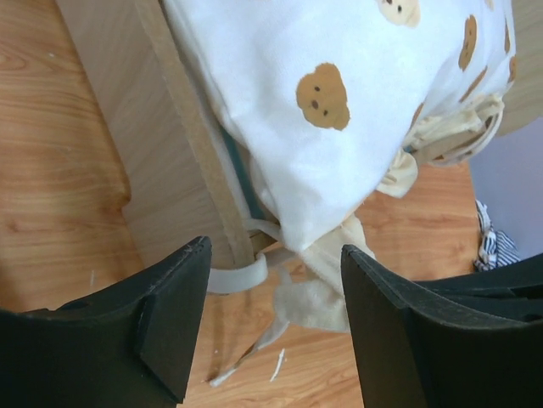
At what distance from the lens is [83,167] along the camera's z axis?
0.263m

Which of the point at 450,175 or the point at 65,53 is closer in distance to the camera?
the point at 65,53

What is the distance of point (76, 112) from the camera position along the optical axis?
26.7 cm

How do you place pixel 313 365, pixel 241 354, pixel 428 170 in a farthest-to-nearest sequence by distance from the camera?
pixel 428 170, pixel 313 365, pixel 241 354

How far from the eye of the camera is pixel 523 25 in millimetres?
413

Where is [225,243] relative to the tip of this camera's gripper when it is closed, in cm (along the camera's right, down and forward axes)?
(-2.5, -0.1, 1.4)

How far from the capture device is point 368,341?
10.5 centimetres

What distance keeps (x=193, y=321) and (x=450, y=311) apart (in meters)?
0.089

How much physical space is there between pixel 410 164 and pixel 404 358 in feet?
0.787

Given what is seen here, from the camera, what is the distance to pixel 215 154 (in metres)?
0.164

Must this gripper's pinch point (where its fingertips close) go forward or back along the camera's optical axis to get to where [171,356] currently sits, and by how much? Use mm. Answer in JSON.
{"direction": "back", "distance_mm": 49}

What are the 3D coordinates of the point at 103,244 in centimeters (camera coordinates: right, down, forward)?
(-13.8, 3.0, 26.2)

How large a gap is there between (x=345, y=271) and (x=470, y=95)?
28.2 centimetres

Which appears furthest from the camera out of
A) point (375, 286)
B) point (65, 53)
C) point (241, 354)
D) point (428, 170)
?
point (428, 170)

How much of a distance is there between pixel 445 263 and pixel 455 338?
1.927 ft

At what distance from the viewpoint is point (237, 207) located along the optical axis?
0.167m

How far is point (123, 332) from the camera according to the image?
0.068 m

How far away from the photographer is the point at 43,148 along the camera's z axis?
24.9cm

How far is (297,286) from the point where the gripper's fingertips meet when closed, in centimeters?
5.0

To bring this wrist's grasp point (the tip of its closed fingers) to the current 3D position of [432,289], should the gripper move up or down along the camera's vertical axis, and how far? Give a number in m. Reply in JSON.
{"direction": "down", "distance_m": 0.025}

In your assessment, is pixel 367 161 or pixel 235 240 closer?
pixel 235 240

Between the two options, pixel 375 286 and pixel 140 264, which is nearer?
pixel 375 286

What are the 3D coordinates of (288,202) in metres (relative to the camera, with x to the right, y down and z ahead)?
(0.007, -0.002, 0.188)

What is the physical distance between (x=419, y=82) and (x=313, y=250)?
0.417 ft

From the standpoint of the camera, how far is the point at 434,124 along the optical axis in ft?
1.127

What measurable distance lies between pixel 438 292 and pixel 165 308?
140mm

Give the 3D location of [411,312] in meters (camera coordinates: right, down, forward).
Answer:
(0.030, 0.024, 0.074)
